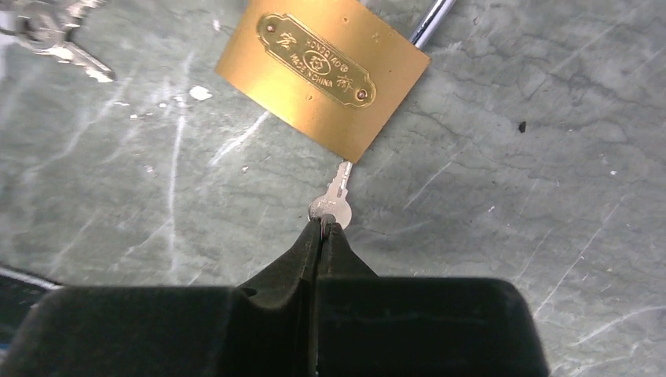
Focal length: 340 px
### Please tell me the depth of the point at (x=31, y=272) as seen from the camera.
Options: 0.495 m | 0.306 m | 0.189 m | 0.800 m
0.189 m

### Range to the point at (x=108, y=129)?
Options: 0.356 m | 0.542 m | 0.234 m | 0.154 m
0.154 m

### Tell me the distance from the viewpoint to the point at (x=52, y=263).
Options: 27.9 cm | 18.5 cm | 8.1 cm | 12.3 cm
18.5 cm

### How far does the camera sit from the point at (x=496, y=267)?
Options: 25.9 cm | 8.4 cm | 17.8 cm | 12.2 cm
17.8 cm

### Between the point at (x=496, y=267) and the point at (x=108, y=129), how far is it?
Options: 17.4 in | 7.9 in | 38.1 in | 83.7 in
7.9 in

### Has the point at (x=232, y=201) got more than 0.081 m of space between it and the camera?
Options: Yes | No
Yes

